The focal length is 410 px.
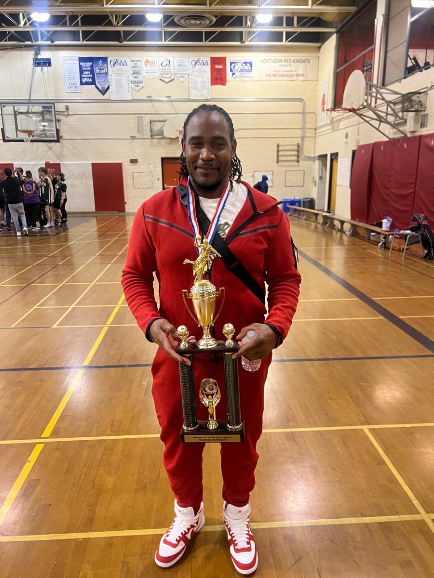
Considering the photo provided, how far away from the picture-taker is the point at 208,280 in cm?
138

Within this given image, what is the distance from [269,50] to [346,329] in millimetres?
14711

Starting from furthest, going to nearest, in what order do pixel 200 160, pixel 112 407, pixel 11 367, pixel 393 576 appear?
pixel 11 367, pixel 112 407, pixel 393 576, pixel 200 160

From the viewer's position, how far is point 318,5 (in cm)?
1203

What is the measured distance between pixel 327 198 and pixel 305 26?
6123 millimetres

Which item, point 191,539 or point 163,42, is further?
point 163,42

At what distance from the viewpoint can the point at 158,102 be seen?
16062mm

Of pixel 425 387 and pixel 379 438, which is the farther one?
pixel 425 387

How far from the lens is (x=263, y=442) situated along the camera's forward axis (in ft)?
8.41

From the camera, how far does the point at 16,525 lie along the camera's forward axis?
1.97m

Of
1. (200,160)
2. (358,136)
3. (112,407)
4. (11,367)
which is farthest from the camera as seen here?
(358,136)

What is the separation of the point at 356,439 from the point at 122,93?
16.5m

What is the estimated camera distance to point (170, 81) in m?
15.8

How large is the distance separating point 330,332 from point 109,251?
603 cm

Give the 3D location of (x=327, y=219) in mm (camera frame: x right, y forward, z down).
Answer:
(3606, 13305, -2280)

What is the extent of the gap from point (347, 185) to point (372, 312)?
9.54 m

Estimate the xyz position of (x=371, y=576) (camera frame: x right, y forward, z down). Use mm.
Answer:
(644, 1693, 1198)

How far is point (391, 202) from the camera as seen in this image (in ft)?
33.2

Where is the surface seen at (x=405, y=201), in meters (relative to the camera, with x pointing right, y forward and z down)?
(4.39, 9.45, -2.04)

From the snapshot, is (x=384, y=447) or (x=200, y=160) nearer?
(x=200, y=160)

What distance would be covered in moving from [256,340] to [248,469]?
0.71 meters

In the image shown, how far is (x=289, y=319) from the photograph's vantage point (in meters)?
1.47

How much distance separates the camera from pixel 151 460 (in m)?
2.41
